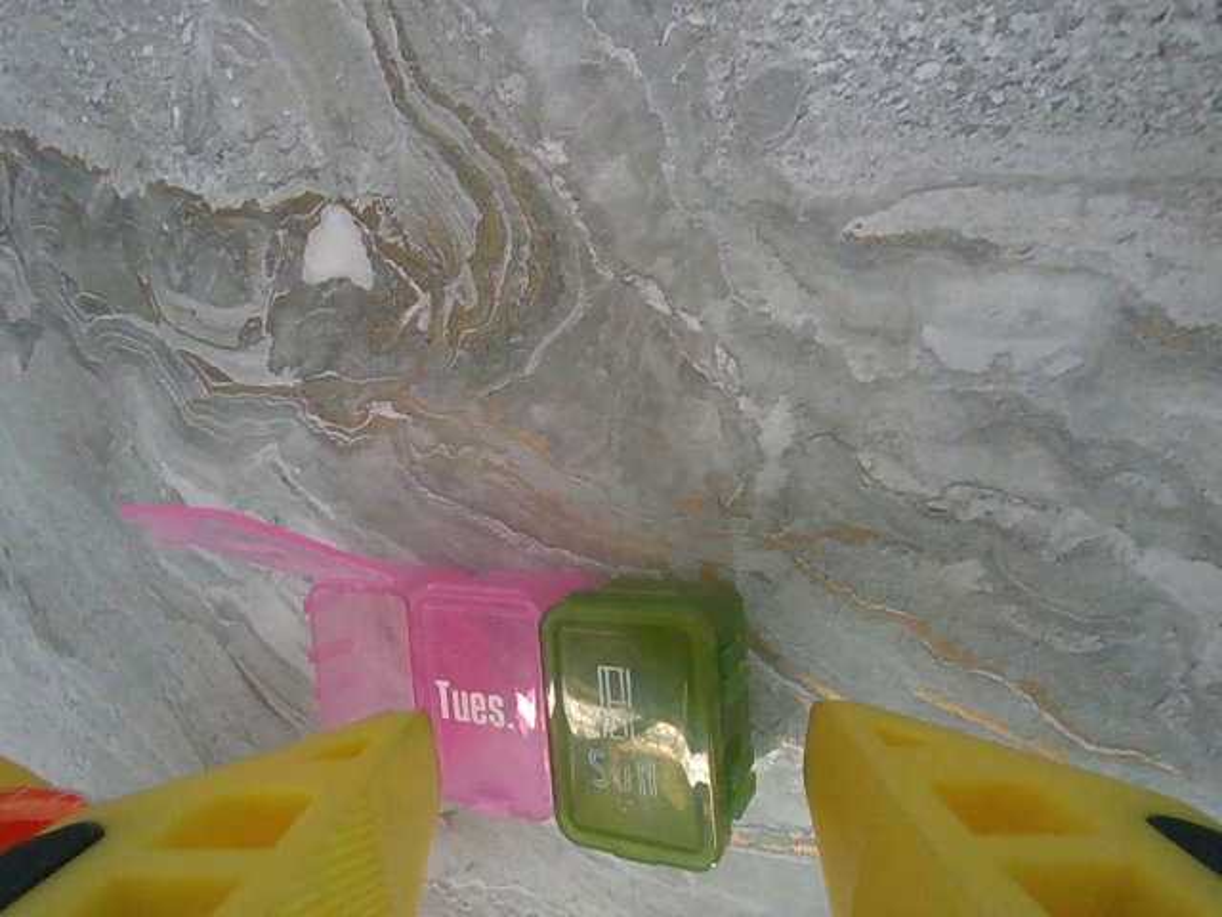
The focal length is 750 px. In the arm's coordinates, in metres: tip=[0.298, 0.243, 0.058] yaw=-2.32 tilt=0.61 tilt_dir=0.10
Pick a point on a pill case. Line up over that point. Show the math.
Pill case: pixel (575, 717)
Spot straight below the gripper: (679, 693)
Gap right in the picture ≈ -0.017 m
Gap up in the picture ≈ -0.006 m
Picture right, in the arm's axes = (cos(yaw), sin(yaw)) = (cos(-2.32), sin(-2.32)) = (-0.681, -0.732)
Picture up, in the arm's axes = (-sin(yaw), cos(yaw)) = (0.732, -0.681)
Move = gap right × picture right + gap up × picture up = -0.017 × (-0.681, -0.732) + (-0.006) × (0.732, -0.681) = (0.007, 0.017) m
New position = tip + move = (0.298, 0.243) + (0.007, 0.017) = (0.305, 0.260) m
Distance to move = √(0.007² + 0.017²) = 0.018 m
Lined up before moving (within 0.02 m)? 0.018 < 0.02, so yes
